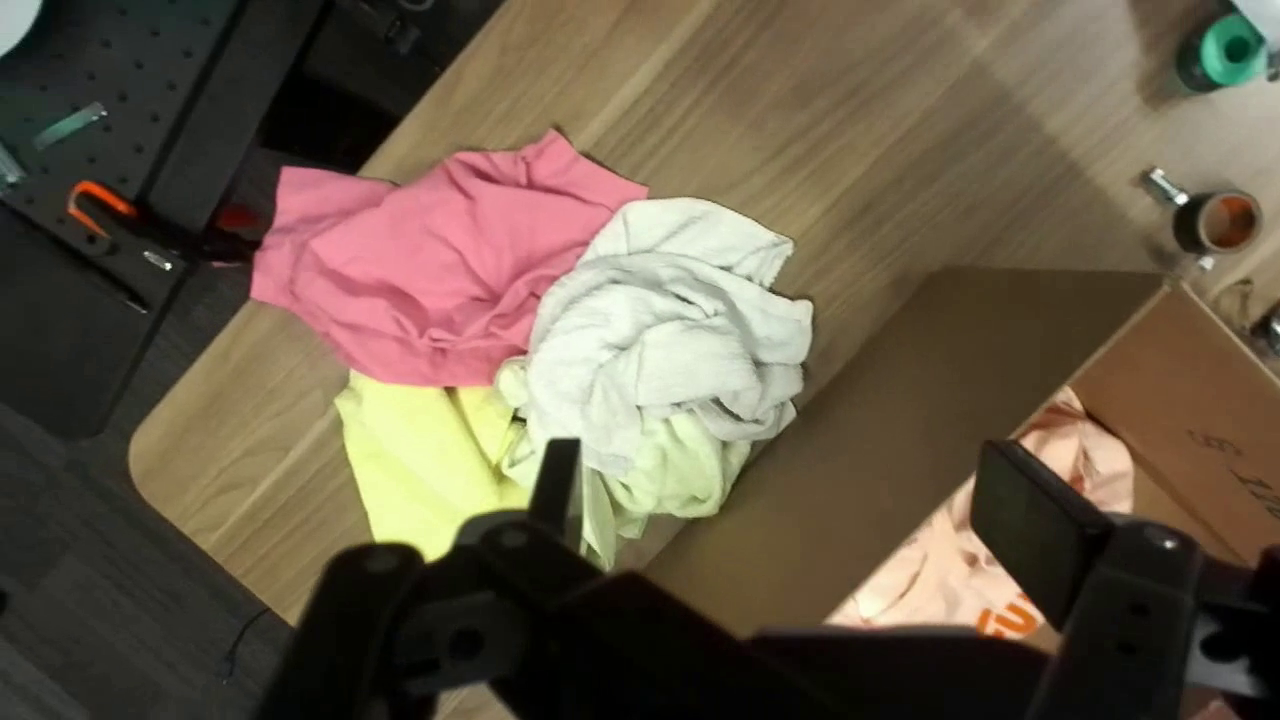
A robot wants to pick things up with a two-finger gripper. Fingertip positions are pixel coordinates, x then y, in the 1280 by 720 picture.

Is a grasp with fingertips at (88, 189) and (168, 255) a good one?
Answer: No

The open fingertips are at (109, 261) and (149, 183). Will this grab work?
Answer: Yes

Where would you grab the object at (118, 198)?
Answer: [[136, 272], [156, 192]]

